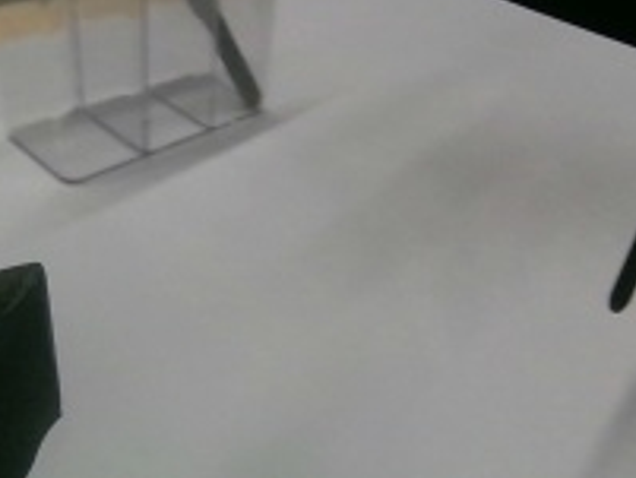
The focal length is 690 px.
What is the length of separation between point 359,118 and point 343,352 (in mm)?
180

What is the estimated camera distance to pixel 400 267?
0.964 ft

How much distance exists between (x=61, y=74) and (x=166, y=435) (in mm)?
152

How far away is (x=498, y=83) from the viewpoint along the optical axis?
456mm

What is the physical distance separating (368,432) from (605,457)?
8.1 centimetres

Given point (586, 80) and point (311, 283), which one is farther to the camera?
point (586, 80)

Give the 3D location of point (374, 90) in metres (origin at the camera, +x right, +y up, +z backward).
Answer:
(0.035, 0.091, -0.424)

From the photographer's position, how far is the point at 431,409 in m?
0.24

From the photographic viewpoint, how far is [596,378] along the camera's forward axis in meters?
0.26

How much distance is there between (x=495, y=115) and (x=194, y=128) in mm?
184

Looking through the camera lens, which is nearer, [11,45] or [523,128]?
[11,45]

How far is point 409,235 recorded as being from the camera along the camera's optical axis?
1.024 ft

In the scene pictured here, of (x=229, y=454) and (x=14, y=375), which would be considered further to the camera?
(x=229, y=454)

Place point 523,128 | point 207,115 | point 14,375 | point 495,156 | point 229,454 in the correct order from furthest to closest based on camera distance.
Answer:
1. point 523,128
2. point 495,156
3. point 207,115
4. point 229,454
5. point 14,375

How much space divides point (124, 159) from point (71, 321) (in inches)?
4.08

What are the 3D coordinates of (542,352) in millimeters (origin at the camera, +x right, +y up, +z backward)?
(86, -44, -266)

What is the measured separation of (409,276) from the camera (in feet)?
0.95

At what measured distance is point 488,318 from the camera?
277mm

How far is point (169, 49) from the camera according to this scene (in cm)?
30.7

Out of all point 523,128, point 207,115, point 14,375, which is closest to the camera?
point 14,375

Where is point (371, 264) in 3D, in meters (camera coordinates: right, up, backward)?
(0.023, -0.011, -0.294)

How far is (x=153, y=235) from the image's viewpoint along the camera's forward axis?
287 millimetres

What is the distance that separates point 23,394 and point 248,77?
0.30 meters
